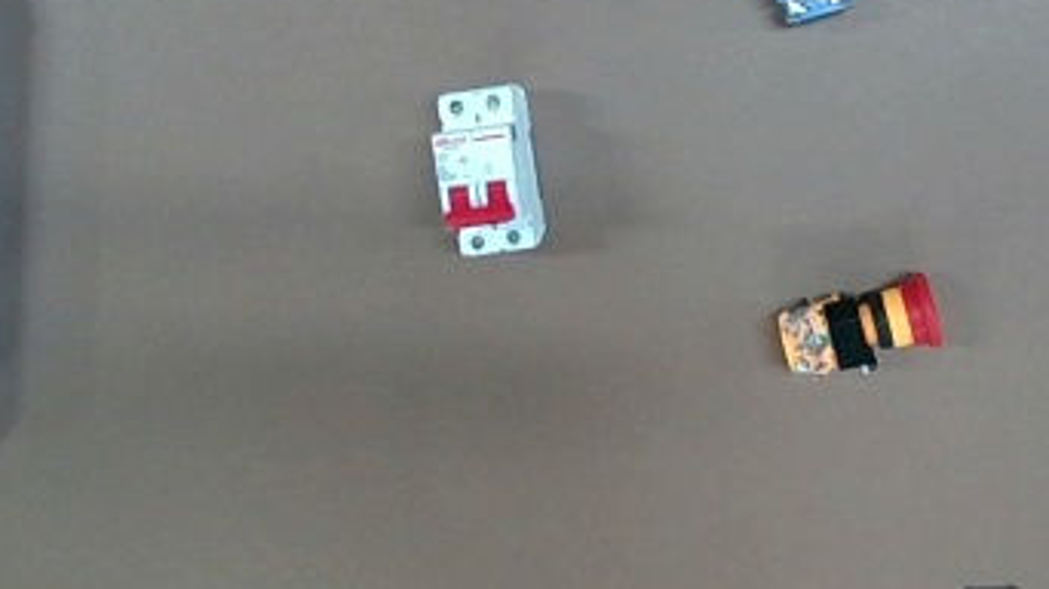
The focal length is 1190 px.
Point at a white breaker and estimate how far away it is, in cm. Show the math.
Position in the image: (483, 145)
Edges: (474, 91), (499, 252)
Apparent size = √((499 − 474)² + (252 − 91)²) = 163 px
Actual size ≈ 7.6 cm
Distance from the camera = focal length × actual size ÷ apparent size = 1190 × 7.6 ÷ 163 = 55.5 cm
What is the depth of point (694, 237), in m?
0.603
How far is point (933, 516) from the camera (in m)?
0.616
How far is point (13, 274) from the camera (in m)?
0.614
